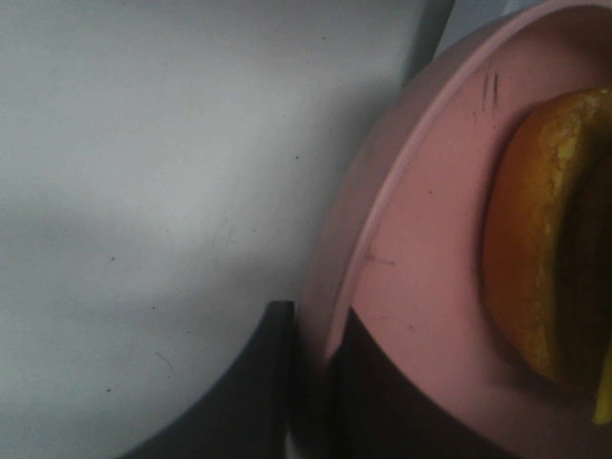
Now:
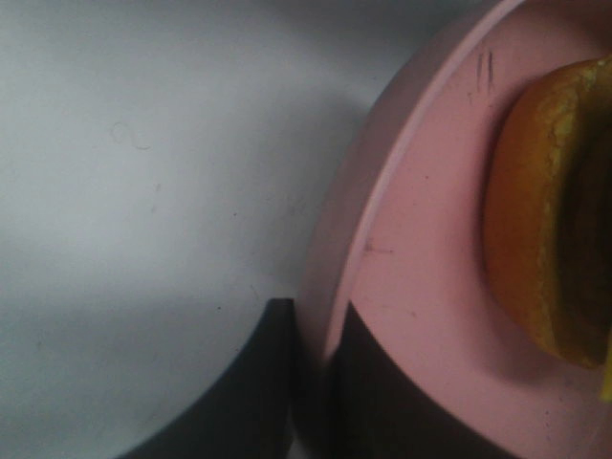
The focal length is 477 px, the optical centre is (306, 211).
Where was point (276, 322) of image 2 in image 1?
on the gripper
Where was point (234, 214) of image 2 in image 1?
[123, 285]
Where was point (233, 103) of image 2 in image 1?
[99, 126]
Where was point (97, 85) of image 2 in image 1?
out of view
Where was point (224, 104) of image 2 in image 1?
[82, 129]
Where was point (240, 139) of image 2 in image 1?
[118, 176]
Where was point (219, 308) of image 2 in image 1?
[115, 416]
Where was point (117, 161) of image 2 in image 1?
out of view
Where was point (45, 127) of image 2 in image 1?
out of view
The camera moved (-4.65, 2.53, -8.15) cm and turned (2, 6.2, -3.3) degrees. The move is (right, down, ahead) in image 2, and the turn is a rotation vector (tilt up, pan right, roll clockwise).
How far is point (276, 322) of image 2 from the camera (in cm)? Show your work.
In image 1: it moves with the camera, so can't triangulate
Depth ≈ 10.2 cm
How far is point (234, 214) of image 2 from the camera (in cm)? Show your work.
In image 1: (123, 285)
Lens distortion: small
With the camera's turn undone = (123, 285) rotated by (-2, -6.2, 3.3) degrees = (55, 293)
Shift in x = 55 - 234 = -179 px
Pixels from centre = 55 - 306 = -251 px
Depth = (focal length · move right - pixels from centre · move ahead) / shift = (477 · (-4.65) - (-251) · (-8.15)) / (-179) = (-2218.05 - 2045.65) / (-179) = -4263.7 / (-179) = 23.8 cm
